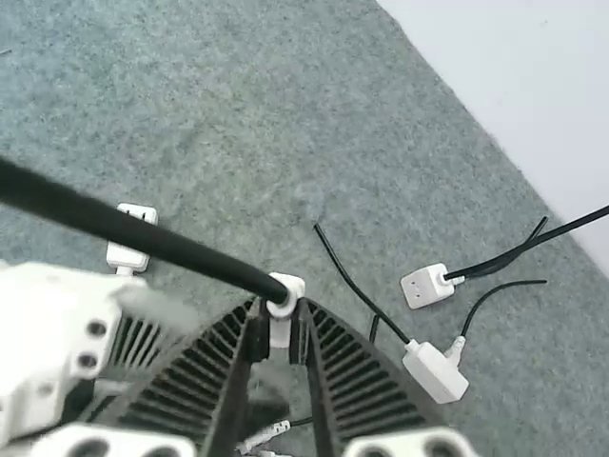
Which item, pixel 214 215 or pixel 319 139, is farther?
pixel 319 139

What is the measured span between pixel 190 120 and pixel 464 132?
303mm

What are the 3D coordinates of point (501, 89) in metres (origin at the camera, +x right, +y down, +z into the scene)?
(0.204, -0.152, 0.468)

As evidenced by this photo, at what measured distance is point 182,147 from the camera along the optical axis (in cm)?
38.9

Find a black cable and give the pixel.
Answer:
[487,265]

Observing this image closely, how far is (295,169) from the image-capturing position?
1.360 ft

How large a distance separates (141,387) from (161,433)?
12 millimetres

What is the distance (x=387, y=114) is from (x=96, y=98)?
289mm

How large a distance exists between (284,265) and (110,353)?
0.818 ft

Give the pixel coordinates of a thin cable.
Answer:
(475, 308)

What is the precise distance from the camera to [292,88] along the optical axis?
1.471ft

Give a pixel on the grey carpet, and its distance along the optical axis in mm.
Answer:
(238,114), 418 mm

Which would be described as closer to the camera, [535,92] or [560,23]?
[560,23]

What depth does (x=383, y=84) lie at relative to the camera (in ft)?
1.597

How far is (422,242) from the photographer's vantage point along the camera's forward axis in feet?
1.399

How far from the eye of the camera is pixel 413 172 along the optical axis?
454 mm

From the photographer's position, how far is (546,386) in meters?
0.407

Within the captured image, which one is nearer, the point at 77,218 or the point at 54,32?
the point at 77,218

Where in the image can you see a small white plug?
[294, 285]

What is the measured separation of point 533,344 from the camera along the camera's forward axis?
41.9 centimetres

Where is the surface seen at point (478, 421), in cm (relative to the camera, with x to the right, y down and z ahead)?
(14.3, 16.8, 37.6)
